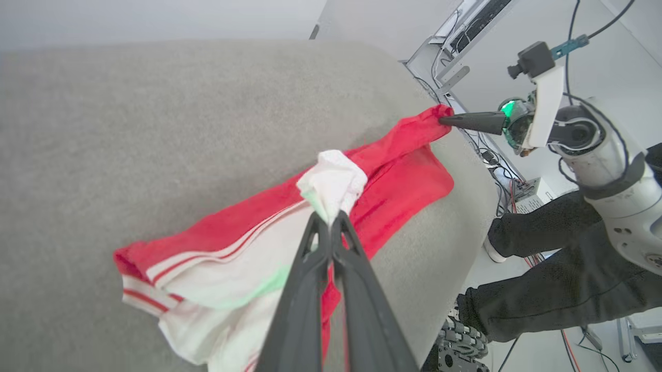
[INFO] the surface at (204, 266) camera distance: 19.7 cm
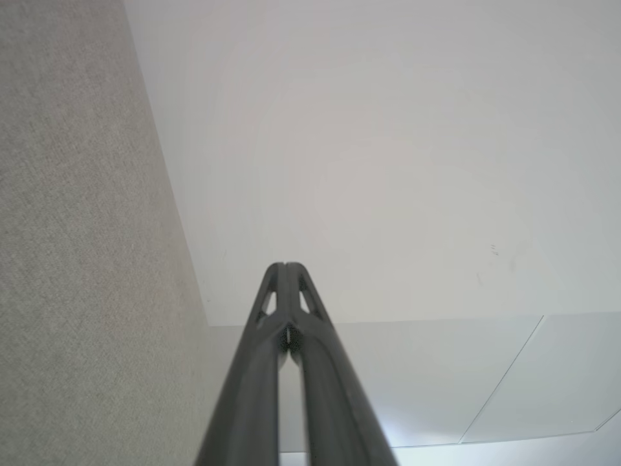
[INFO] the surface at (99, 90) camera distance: 24.0 cm
